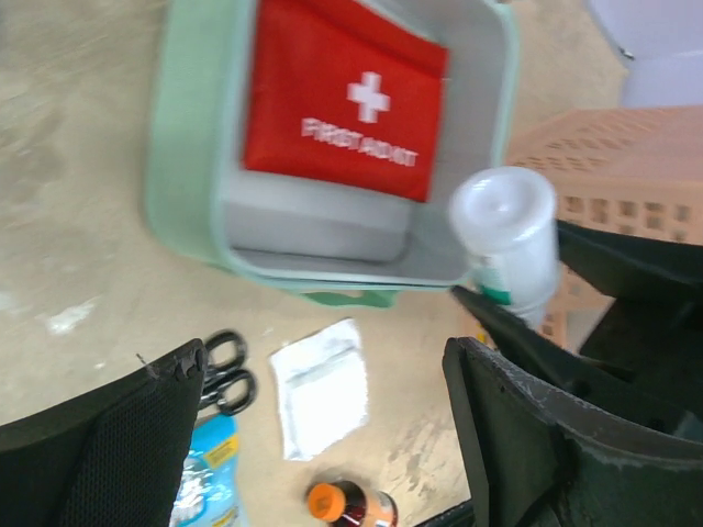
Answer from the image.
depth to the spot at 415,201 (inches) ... 16.5
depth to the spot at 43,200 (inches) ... 9.6
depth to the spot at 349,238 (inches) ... 15.2
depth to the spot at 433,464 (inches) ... 22.3
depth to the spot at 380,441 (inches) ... 19.0
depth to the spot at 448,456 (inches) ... 23.2
